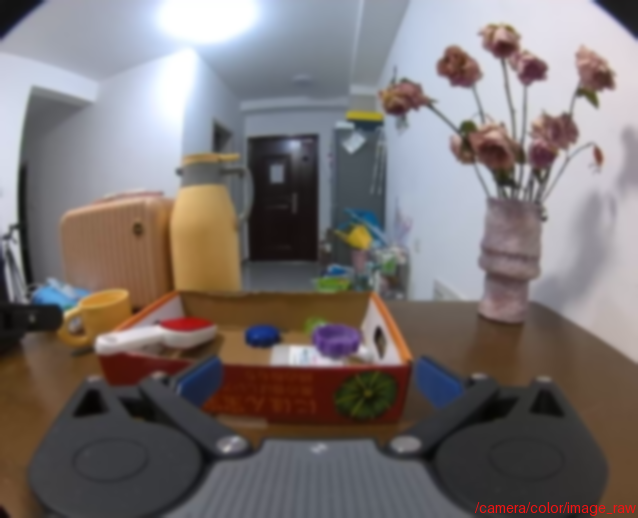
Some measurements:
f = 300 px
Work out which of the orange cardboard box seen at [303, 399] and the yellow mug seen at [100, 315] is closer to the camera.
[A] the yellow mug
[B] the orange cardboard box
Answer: [B] the orange cardboard box
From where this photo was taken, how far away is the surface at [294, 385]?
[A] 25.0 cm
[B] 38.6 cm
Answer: [A] 25.0 cm
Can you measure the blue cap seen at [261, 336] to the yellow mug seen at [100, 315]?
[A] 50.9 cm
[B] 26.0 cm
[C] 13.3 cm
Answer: [B] 26.0 cm
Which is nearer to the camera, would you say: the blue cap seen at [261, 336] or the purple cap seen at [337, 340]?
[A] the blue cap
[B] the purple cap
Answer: [B] the purple cap
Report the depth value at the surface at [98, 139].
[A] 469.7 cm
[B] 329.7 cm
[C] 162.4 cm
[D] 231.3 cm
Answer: [D] 231.3 cm
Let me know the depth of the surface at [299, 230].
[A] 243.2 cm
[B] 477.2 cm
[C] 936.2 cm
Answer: [B] 477.2 cm
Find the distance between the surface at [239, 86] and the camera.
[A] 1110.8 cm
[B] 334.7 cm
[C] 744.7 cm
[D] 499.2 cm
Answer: [B] 334.7 cm
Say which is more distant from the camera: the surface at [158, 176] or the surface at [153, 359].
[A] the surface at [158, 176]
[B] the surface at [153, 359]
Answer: [A] the surface at [158, 176]
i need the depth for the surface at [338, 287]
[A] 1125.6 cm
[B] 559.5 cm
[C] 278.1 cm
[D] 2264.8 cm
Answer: [C] 278.1 cm
